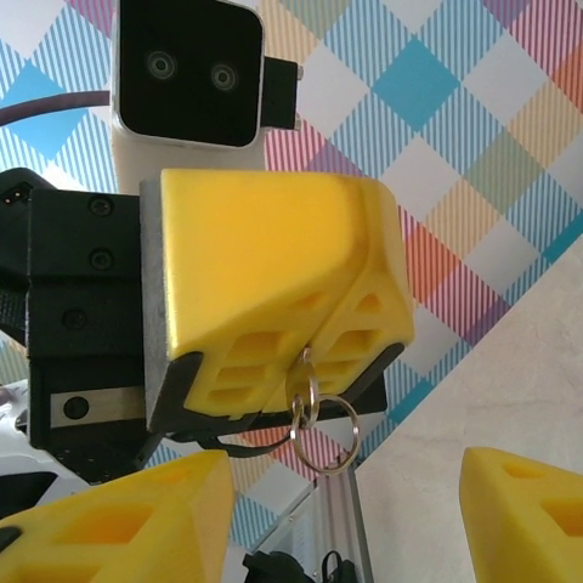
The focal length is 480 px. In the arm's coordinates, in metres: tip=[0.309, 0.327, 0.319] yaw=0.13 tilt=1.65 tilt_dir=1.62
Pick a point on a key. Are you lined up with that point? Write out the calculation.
Key: pixel (307, 368)
Where the gripper would land if it went straight down: (344, 473)
Offset right in the image ≈ 0.009 m (as if seen from straight overhead; perspective puts the point's pixel left of the landing spot)
Offset up in the image ≈ 0.007 m
Image right, in the arm's axes = (cos(yaw), sin(yaw)) = (cos(0.13), sin(0.13)) = (0.992, 0.130)
Image up, in the arm's axes = (-sin(yaw), cos(yaw)) = (-0.130, 0.992)
Move = offset right * image right + offset up * image up = 0.009 * (0.992, 0.130) + 0.007 * (-0.130, 0.992) = (0.008, 0.008) m
Goal = tip + move = (0.309, 0.327) + (0.008, 0.008) = (0.317, 0.335) m
Distance to move = sqrt(0.008^2 + 0.008^2) = 0.011 m
Lined up (within 0.02 m)? 0.011 < 0.02, so yes
